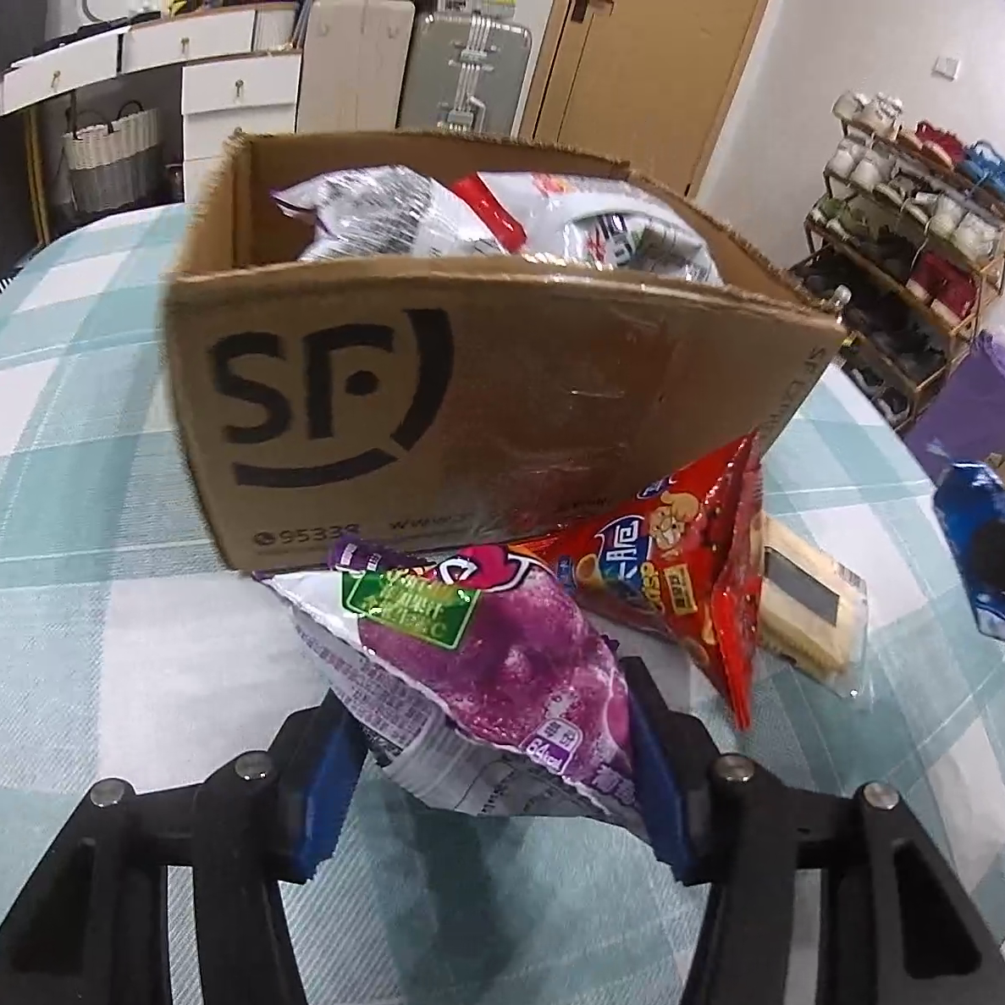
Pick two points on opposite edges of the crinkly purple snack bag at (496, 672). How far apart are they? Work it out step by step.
Real size ≈ 5.1 cm
Endpoints: (377, 752), (583, 615)
Size in pixels = sqrt((583 - 377)^2 + (752 - 615)^2) = 247 px
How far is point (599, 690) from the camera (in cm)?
10.2
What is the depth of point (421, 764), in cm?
9.7
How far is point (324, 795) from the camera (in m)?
0.08
